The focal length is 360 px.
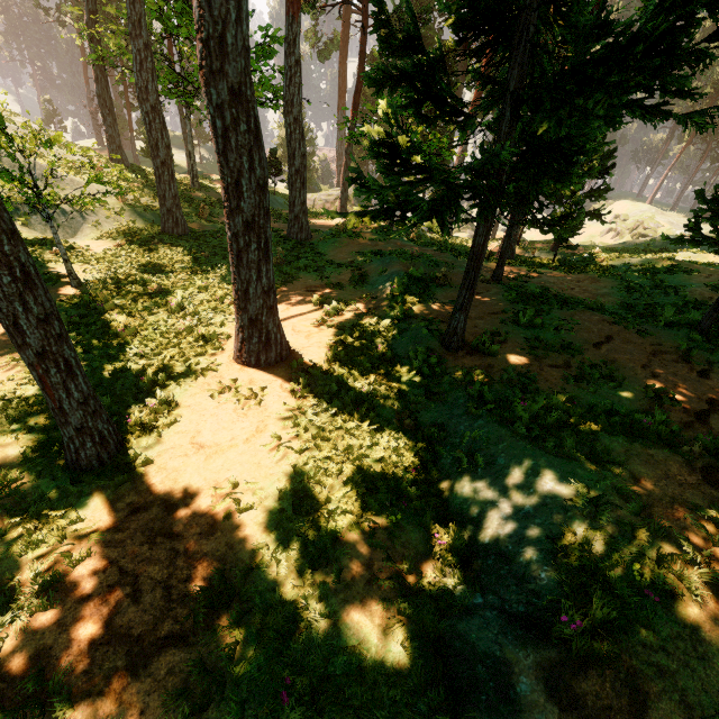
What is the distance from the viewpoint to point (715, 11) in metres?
4.36

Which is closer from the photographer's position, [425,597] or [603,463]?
[425,597]

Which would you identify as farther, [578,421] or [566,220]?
[566,220]

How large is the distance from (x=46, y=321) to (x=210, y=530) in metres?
3.67

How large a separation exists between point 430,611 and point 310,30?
65699 mm

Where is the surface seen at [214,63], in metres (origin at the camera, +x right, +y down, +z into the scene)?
(-2.40, -4.88, 5.93)

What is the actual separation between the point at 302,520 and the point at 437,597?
208 centimetres

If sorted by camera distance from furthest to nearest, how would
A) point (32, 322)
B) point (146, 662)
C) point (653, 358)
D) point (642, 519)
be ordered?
1. point (653, 358)
2. point (32, 322)
3. point (642, 519)
4. point (146, 662)

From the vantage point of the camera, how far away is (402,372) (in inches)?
348

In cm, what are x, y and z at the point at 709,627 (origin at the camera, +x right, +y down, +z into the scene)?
(339, 260, 348)

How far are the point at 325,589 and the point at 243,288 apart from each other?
6.04 metres

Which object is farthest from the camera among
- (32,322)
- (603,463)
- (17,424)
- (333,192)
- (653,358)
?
(333,192)

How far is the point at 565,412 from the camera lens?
6.49m

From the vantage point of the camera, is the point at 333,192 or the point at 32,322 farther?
the point at 333,192

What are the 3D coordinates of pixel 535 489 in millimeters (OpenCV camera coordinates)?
(2520, 1860, 5152)

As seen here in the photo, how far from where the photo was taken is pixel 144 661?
387 centimetres

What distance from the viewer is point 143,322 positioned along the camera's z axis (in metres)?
10.6

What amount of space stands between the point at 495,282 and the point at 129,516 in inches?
570

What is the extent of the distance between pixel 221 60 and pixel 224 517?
7.29m

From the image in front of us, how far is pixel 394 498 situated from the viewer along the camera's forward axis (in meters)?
5.76

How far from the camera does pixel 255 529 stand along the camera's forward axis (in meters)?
5.15

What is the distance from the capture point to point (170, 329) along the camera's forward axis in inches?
408

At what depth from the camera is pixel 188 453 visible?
650cm
